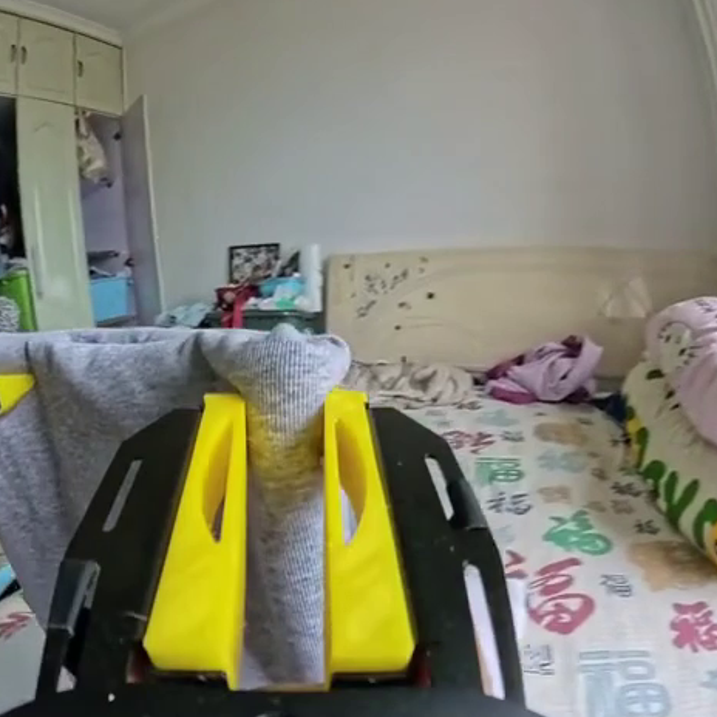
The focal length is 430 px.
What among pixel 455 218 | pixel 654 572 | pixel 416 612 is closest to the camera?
pixel 416 612

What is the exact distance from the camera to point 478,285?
2.259 meters

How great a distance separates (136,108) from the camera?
8.616ft

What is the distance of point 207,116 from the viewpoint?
2552mm

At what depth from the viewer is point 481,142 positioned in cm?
215.3

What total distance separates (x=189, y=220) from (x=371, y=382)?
174.5 cm

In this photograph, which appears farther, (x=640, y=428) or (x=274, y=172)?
(x=274, y=172)

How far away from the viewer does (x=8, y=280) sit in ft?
6.750

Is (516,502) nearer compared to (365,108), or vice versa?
(516,502)

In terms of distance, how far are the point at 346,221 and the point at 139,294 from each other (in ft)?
5.510

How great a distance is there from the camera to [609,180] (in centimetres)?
199.0

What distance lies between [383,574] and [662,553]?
1.119m

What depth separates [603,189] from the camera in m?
2.012

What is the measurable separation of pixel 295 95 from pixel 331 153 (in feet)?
1.513

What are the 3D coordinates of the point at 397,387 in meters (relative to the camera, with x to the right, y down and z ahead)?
(0.183, 0.128, 2.004)

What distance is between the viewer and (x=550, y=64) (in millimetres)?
1954

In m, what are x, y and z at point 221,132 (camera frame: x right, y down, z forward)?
(-0.835, -1.495, 2.544)

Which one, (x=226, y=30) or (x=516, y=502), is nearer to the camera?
(x=516, y=502)

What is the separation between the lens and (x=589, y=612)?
68.7cm

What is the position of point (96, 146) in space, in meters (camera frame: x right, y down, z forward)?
(-1.821, -1.601, 2.582)

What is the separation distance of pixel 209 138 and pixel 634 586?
10.069 feet

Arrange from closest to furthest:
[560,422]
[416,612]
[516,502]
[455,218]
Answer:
[416,612]
[516,502]
[560,422]
[455,218]

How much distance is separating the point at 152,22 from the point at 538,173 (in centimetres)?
291.0
